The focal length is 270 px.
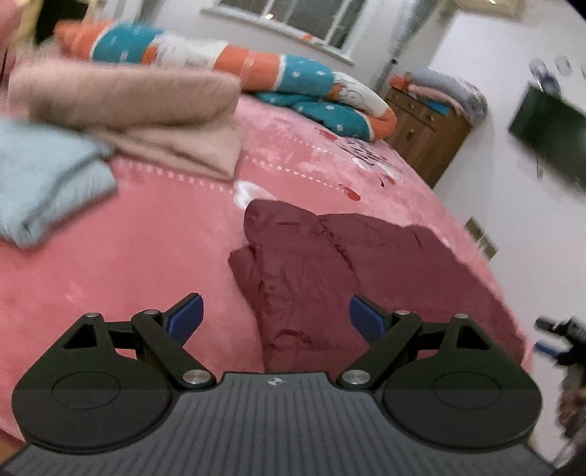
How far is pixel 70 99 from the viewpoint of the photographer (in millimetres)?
250

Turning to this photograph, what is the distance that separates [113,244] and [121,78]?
236mm

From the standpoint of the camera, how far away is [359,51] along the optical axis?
6.172ft

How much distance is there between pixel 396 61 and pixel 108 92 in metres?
2.375

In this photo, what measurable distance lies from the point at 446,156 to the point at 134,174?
1849 mm

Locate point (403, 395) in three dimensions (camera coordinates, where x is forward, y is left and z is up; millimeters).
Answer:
(49, -28, -37)

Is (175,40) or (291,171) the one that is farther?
(175,40)

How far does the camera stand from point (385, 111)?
35.51 inches

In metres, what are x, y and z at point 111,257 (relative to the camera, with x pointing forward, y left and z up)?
(0.222, 0.161, -0.023)

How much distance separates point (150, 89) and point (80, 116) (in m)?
0.113

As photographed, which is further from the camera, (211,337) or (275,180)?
(275,180)

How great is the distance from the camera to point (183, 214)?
30.5 cm

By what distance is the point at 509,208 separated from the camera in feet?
3.628

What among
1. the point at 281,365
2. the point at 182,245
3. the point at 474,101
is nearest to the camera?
the point at 281,365

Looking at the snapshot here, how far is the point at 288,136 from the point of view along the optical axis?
0.630 m

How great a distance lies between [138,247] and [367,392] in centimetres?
25.2

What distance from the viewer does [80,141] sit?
0.260 m

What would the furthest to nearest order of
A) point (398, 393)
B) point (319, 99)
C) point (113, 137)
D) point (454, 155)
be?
point (454, 155) > point (319, 99) > point (113, 137) > point (398, 393)

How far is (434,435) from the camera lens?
3.6 cm

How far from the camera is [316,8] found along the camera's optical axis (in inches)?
67.27

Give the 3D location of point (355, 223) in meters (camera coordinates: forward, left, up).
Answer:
(0.347, -0.099, 0.013)

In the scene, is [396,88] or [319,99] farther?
[396,88]

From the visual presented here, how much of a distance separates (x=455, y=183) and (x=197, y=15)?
7.624ft
